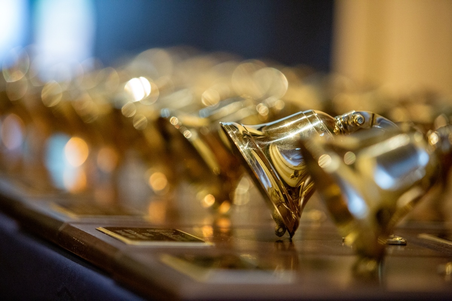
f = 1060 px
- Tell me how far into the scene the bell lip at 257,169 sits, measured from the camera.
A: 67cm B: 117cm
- A
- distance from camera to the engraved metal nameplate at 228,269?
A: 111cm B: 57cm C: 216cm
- B
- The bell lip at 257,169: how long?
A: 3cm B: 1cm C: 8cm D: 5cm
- C
